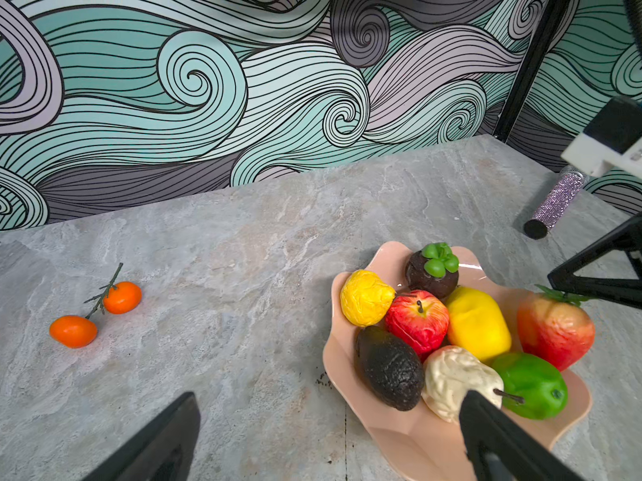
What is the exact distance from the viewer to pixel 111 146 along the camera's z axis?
0.498 metres

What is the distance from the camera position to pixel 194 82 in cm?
48.4

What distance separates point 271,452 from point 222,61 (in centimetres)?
54.5

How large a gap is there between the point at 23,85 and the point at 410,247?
63.1cm

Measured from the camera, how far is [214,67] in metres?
0.482

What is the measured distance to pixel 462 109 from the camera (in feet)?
2.301

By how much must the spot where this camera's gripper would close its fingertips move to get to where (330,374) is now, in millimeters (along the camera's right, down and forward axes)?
(6, 61, 150)

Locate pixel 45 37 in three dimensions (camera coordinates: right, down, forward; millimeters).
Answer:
(-386, -267, 400)

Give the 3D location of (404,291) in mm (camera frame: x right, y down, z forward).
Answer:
(113, 65, 362)

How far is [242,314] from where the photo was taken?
0.370m

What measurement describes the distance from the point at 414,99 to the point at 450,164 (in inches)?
6.59

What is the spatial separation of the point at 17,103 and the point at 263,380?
53.4 centimetres

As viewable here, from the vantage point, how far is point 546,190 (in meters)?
0.555

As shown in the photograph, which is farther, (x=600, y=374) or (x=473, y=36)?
(x=473, y=36)

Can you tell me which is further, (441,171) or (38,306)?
(441,171)

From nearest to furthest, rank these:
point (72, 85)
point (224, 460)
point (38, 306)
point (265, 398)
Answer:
1. point (224, 460)
2. point (265, 398)
3. point (38, 306)
4. point (72, 85)

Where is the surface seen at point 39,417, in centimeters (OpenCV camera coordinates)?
(-29.7, 17.5, 29.0)

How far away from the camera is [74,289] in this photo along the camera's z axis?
0.406m

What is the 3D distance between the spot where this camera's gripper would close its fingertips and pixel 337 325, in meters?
0.210

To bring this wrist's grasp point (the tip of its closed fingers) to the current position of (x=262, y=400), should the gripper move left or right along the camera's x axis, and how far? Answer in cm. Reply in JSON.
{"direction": "left", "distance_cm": 6.6}

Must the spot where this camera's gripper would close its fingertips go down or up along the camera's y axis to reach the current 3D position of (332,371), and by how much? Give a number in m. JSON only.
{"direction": "down", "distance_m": 0.061}

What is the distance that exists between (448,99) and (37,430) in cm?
88.4

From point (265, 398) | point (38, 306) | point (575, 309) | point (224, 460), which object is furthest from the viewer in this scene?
point (38, 306)

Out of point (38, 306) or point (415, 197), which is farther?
point (415, 197)

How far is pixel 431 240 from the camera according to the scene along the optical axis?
0.460 metres

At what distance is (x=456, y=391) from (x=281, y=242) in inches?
12.66

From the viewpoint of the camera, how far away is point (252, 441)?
0.269 meters
